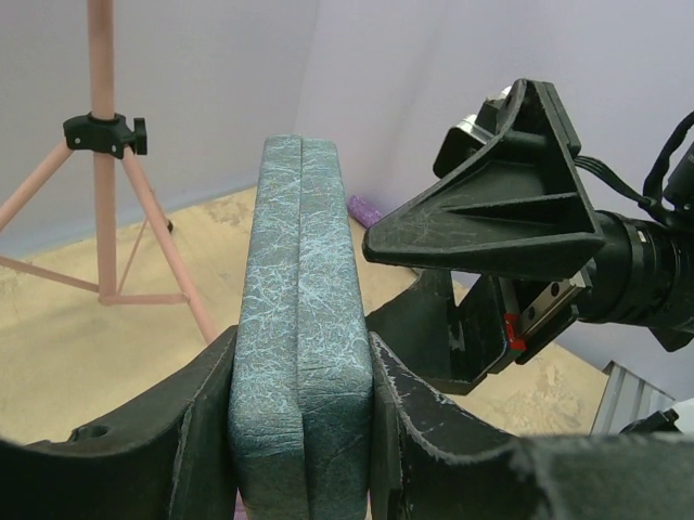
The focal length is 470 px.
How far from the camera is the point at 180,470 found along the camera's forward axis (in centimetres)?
7.4

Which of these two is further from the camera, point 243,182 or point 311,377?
point 243,182

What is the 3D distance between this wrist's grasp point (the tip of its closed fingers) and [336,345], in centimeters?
4.3

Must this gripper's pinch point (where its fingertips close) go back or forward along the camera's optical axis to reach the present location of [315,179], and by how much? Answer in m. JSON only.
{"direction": "forward", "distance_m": 0.034}

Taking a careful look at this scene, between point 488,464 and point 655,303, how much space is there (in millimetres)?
234

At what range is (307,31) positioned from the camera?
875 mm

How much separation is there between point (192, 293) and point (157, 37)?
15.89 inches

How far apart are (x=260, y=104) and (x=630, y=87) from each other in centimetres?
59.8

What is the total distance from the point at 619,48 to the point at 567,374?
471 mm

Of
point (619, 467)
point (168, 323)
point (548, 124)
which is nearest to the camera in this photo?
point (619, 467)

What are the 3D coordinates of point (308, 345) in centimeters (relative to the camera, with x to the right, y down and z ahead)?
(-0.9, 2.0, 10.7)

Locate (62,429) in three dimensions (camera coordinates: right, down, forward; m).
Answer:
(-0.278, 0.166, 0.439)

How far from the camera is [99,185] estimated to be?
17.62 inches

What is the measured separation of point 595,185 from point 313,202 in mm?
660

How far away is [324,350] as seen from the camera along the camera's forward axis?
0.346 ft

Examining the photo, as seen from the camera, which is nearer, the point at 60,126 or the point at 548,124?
the point at 548,124

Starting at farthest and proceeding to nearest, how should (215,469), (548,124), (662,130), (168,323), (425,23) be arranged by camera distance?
(425,23) → (662,130) → (168,323) → (548,124) → (215,469)

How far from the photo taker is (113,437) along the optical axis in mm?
68

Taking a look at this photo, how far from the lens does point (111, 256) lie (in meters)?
0.503

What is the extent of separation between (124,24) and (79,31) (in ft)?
0.211

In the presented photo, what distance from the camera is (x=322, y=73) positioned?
2.991ft

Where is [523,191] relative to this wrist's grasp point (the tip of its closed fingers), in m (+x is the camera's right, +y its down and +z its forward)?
(0.085, -0.054, 0.045)

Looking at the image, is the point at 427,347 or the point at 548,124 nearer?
the point at 548,124

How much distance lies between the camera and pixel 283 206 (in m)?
0.165

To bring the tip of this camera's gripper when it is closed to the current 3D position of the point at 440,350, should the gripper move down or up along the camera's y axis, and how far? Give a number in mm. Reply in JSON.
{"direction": "down", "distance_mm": 23}

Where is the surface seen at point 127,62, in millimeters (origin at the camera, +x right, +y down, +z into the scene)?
(-300, -269, 621)

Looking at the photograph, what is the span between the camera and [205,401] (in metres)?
0.090
